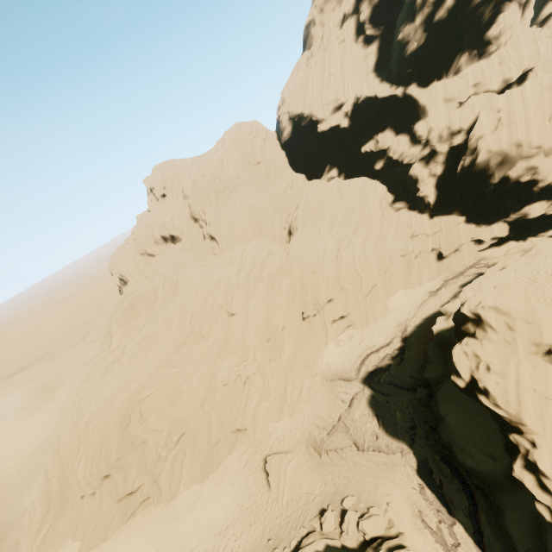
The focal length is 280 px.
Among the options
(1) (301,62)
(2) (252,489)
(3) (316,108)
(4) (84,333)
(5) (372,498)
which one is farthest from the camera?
(4) (84,333)

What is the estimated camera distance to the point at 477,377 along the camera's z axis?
47.7 ft

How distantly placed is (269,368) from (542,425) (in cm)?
2128

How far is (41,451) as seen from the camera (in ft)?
118

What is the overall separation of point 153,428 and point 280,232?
97.3ft

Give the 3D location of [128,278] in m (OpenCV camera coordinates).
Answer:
(-26.06, 0.38, 48.62)

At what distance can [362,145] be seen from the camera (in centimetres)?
4106

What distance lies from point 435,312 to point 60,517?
4109 centimetres

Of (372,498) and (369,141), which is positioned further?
(369,141)

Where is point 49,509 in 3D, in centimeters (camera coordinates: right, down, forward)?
(-2042, 2104, 2489)

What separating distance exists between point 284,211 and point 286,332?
21.6 m

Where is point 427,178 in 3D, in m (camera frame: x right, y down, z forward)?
(18.89, -12.21, 34.44)

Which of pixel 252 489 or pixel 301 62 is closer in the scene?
pixel 252 489

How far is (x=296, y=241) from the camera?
1439 inches

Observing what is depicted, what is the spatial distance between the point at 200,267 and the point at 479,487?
34786 mm

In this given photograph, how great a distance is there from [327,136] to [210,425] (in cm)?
4390

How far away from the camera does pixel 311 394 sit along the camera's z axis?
2809 centimetres

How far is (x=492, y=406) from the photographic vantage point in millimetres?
13711

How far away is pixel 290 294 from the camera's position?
31.5 m

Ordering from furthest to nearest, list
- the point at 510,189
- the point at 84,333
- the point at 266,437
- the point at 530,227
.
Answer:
the point at 84,333 > the point at 530,227 > the point at 510,189 > the point at 266,437

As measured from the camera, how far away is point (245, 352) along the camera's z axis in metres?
29.4

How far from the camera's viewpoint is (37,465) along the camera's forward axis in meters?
33.9

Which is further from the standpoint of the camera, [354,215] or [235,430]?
[354,215]
